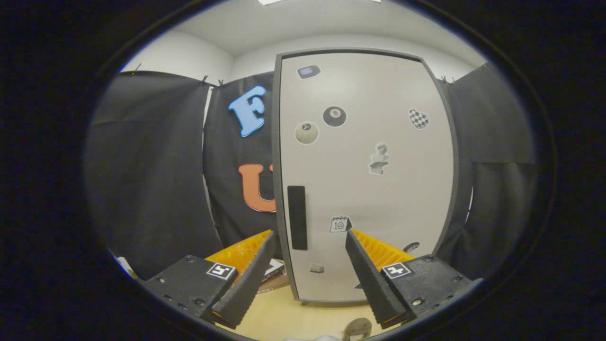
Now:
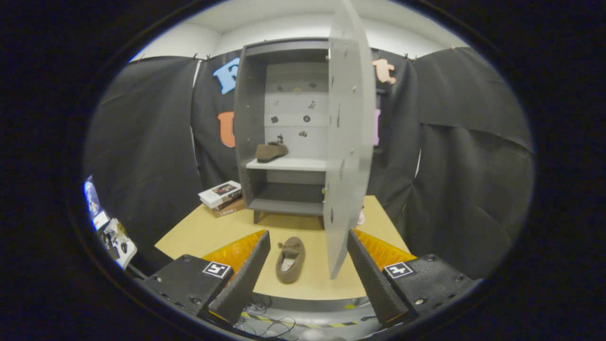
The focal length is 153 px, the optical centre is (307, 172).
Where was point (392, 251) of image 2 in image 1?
on the gripper
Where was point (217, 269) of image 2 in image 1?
on the gripper
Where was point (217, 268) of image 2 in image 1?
on the gripper
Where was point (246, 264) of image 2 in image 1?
on the gripper
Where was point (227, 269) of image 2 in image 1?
on the gripper
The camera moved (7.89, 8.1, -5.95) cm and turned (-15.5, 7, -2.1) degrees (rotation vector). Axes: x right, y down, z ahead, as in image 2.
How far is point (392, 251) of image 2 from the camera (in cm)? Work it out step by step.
In image 1: it moves with the camera, so can't triangulate
Estimated depth ≈ 8.4 cm
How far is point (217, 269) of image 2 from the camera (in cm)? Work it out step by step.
In image 1: it moves with the camera, so can't triangulate
Estimated depth ≈ 5.7 cm
